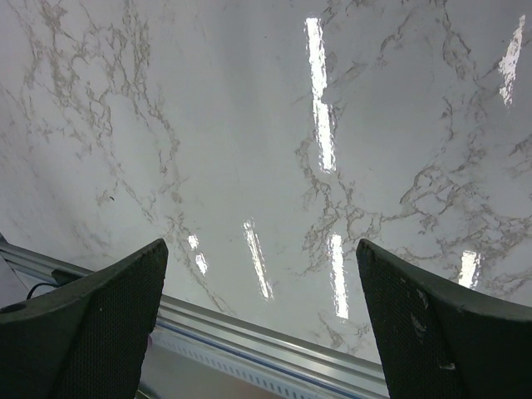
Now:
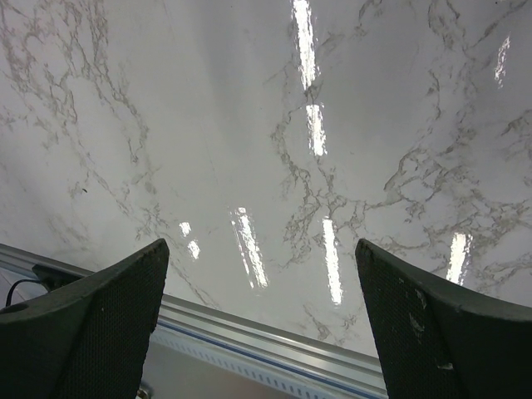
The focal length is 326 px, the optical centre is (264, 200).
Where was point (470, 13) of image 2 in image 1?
[480, 49]
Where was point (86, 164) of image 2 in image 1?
[116, 173]
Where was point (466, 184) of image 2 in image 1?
[477, 199]
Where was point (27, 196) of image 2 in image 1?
[54, 203]
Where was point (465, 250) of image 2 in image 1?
[476, 261]
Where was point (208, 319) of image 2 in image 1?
[223, 326]
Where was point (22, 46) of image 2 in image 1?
[68, 65]
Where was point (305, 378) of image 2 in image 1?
[317, 387]
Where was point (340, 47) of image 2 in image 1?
[363, 75]
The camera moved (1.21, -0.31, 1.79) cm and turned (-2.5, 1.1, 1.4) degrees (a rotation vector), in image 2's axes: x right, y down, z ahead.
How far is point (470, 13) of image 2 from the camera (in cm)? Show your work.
Same point in image 1: (480, 49)
Lens distortion: small
Corrected for the turn = (480, 49) rotated by (2.5, -1.1, -1.4) degrees = (472, 28)
Parallax in y = 28 - 13 = 15 px
Pixels from centre = 28 - 200 = -172 px
Depth = (focal length * move down - pixels from centre * move ahead) / parallax = (326 * (-0.31) - (-172) * 1.79) / 15 = (-101.06 - (-307.88)) / 15 = 206.82 / 15 = 13.8 cm
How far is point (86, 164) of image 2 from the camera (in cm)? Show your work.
Same point in image 1: (116, 173)
Lens distortion: small
Corrected for the turn = (116, 173) rotated by (2.5, -1.1, -1.4) degrees = (107, 162)
Parallax in x = 107 - 86 = 21 px
Pixels from centre = 107 - 264 = -157 px
Depth = (focal length * move right - pixels from centre * move ahead) / parallax = (326 * 1.21 - (-157) * 1.79) / 21 = (394.46 - (-281.03)) / 21 = 675.49 / 21 = 32.2 cm
